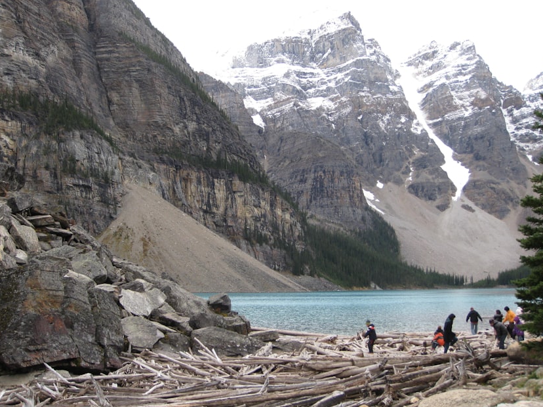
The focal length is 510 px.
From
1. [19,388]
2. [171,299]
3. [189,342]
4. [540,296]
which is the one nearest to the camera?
[19,388]

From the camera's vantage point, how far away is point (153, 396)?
12260 millimetres

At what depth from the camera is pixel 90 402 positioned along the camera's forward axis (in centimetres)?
1179

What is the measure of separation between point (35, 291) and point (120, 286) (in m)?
6.60

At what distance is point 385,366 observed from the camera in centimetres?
1374

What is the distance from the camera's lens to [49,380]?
12741 millimetres

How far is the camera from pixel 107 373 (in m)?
14.3

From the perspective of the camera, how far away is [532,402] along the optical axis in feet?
31.6

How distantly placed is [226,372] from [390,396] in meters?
5.12

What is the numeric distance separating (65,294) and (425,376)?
1006 centimetres

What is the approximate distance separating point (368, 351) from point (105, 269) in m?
11.0

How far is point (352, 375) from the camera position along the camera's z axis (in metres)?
13.7

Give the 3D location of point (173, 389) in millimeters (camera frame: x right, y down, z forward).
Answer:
(-2536, 4802, 13058)

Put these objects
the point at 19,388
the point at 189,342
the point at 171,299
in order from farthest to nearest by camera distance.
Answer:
the point at 171,299
the point at 189,342
the point at 19,388

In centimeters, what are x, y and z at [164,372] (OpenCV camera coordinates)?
(-307, 483, 1444)

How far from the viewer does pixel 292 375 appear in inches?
556

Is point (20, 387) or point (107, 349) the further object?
point (107, 349)

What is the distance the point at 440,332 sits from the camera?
2205cm

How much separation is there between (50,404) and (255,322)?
34857 mm

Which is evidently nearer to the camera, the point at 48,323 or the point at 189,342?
the point at 48,323

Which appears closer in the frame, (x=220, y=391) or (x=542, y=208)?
(x=220, y=391)

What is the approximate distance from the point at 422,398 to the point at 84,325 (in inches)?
366

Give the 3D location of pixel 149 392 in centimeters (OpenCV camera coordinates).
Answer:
(-310, 478, 1279)
